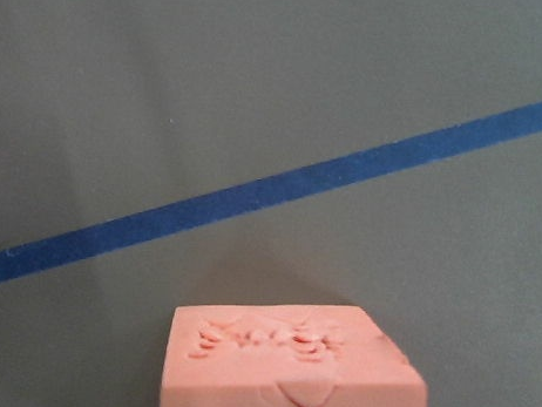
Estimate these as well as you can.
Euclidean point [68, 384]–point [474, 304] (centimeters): 13.8
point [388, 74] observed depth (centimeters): 17.8
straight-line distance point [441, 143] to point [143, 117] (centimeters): 9.8
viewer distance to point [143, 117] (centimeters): 17.0
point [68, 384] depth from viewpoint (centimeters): 17.7
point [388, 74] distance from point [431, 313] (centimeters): 8.2
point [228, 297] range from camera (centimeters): 18.0
